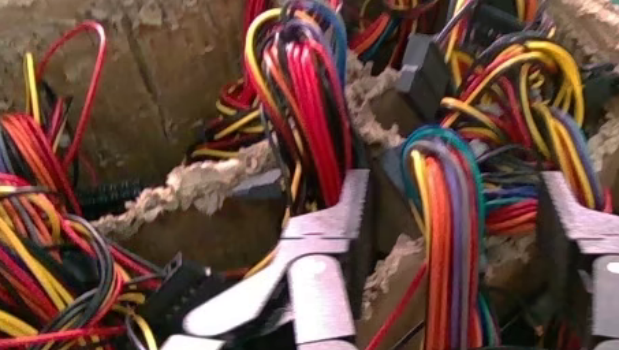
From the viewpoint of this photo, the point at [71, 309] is 17.3 cm away.
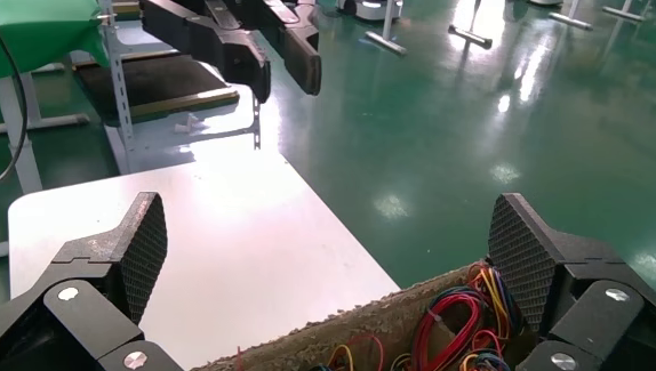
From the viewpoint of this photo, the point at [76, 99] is 257.2 cm away.
